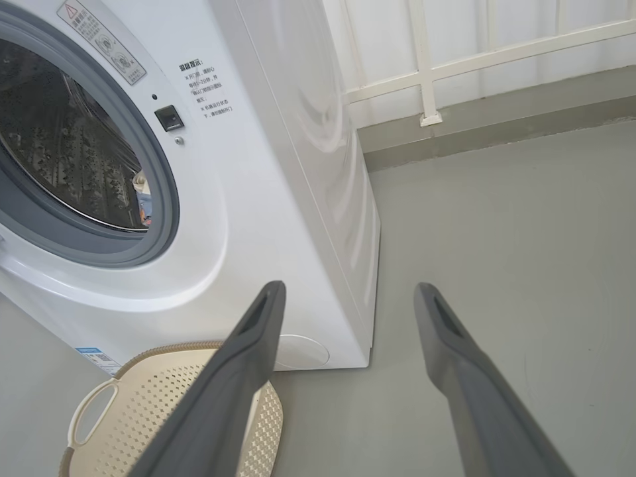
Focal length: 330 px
### From the camera, how far is the white railing @ (511, 53), in inches?
34.2

### Depth of pixel (326, 371) from the viewer, in inches?
21.2

### Which is farther out, pixel (554, 93) or pixel (73, 294)?
pixel (554, 93)

### Can you tell how far pixel (362, 460) is from the camera, in inches?
16.3

### Need depth of pixel (149, 231) from the camera. Answer in inches.
16.4

